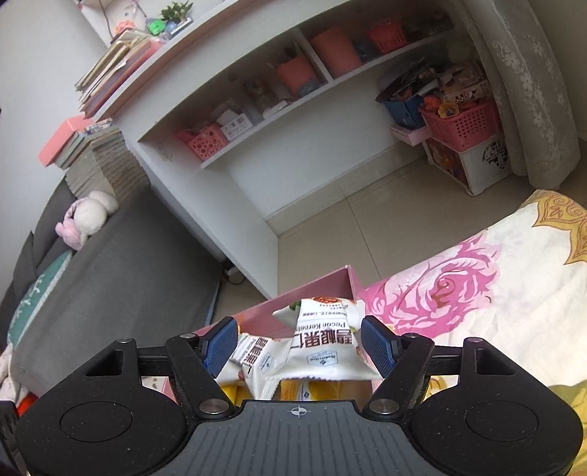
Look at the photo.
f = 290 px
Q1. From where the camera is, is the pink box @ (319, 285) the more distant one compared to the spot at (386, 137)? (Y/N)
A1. N

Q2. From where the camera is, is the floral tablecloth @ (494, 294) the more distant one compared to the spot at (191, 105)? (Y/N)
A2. N

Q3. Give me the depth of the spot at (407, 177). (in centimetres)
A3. 101.4 cm

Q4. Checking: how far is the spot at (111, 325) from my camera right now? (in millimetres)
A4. 586 mm

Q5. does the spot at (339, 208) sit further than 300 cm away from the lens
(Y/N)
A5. N

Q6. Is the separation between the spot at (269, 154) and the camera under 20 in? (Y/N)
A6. N

